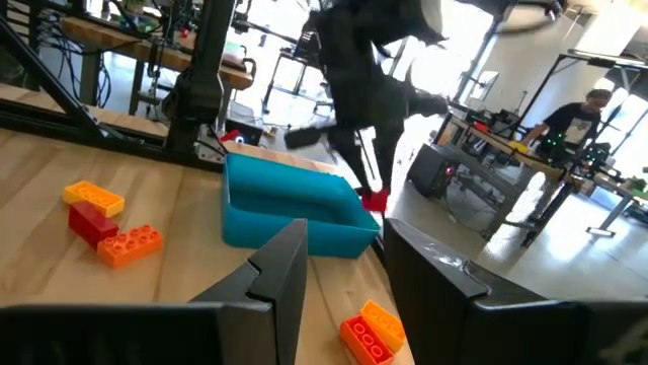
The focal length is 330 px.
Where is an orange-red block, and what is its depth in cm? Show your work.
Location: (123, 248)
Opposite edges: (124, 233), (135, 259)
Span in the image = √((135 − 124)² + (259 − 233)²) = 28 px
True span ≈ 3.4 cm
Distance = focal length × true span ÷ span in the image = 330 × 3.4 ÷ 28 = 40.1 cm
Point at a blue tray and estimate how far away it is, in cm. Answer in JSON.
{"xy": [275, 193], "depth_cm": 64.5}
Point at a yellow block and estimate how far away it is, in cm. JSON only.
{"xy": [82, 192], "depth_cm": 43.2}
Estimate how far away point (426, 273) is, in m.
0.079
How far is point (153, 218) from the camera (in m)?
0.471
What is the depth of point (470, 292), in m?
0.063
